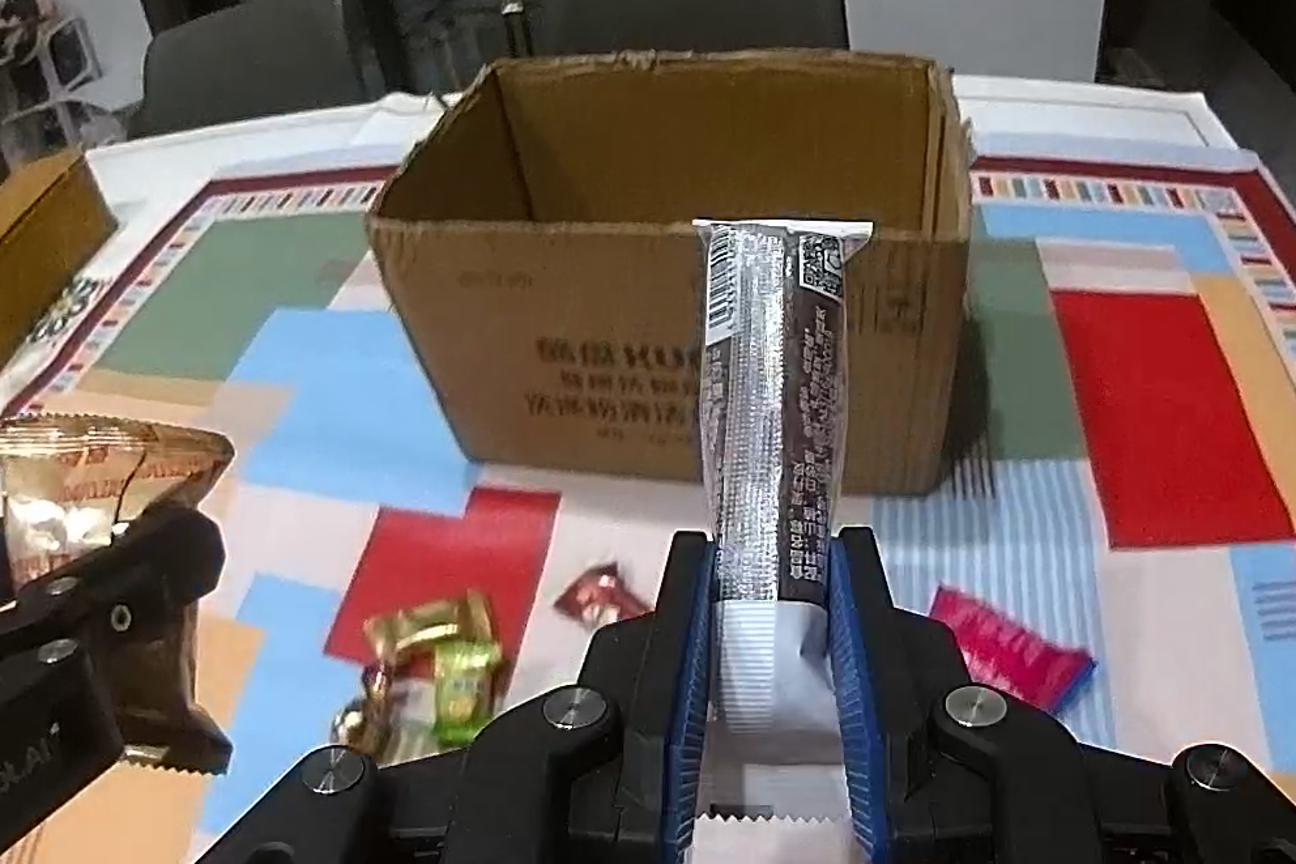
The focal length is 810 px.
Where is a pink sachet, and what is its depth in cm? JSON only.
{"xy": [1001, 654], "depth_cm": 26.9}
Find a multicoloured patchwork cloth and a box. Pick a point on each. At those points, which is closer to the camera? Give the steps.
Multicoloured patchwork cloth: pixel (1197, 488), depth ≈ 35.1 cm
Box: pixel (536, 246), depth ≈ 28.2 cm
Compare the depths: 28.2 < 35.1
Answer: box
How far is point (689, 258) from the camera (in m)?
0.276
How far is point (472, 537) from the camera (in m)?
0.355
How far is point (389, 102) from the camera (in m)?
0.751
